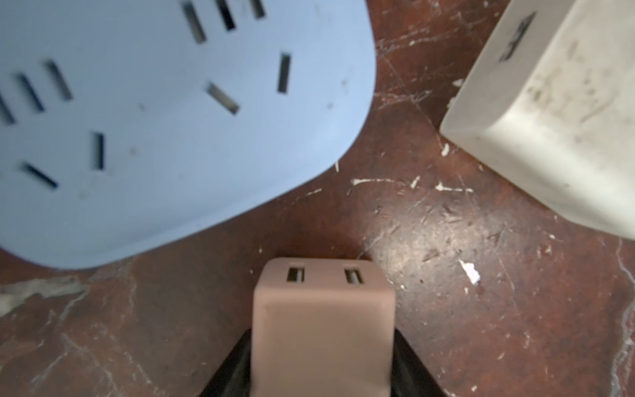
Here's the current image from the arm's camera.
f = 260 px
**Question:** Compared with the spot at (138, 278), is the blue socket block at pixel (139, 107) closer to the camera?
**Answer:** Yes

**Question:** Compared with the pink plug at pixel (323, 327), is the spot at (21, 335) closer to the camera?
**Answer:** No

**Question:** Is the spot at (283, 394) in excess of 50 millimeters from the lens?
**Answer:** Yes

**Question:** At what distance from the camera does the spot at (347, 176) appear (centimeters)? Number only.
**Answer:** 8.9

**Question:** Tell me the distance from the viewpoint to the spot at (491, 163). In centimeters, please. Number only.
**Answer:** 7.8

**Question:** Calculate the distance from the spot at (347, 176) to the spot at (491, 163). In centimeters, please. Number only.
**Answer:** 4.5

